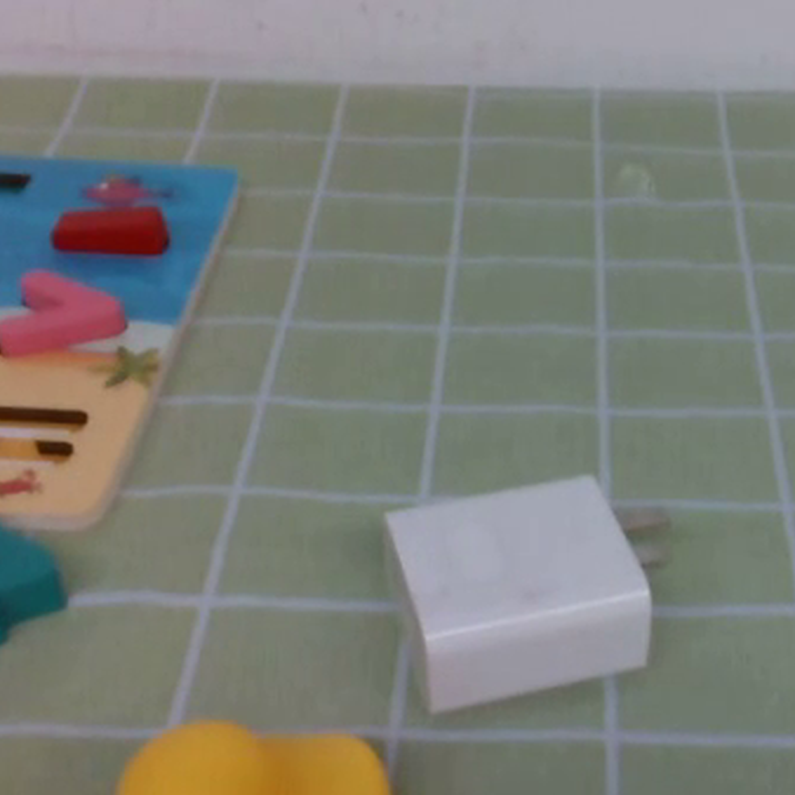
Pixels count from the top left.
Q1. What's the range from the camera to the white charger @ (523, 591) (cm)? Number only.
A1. 33.1

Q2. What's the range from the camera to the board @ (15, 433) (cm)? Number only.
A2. 40.3

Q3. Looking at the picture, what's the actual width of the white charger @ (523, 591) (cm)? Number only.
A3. 5.1

